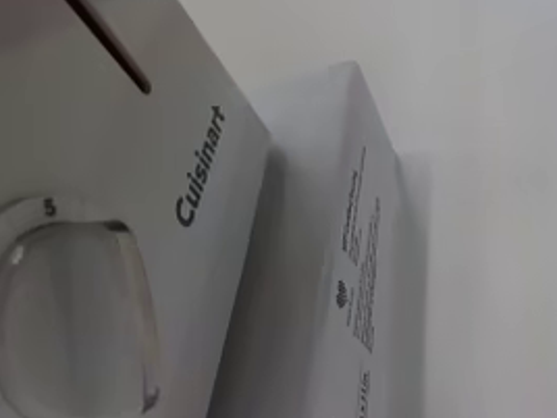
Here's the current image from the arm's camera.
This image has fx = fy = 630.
Can you tell how much farther the camera is from point (381, 40) than from point (179, 144)? [mm] 146
How far is point (319, 88) from me, looking through this camera? [mm] 227
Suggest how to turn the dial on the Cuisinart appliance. Grip the dial gently on both sides and rotate it while keeping the appliance steady.
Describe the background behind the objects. The objects are in front of a plain, pale, whitish surface.
Is the round knob at (67, 325) more distant from the camera than 50 millimetres? (Y/N) Y
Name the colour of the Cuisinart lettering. The lettering is dark grey or black.
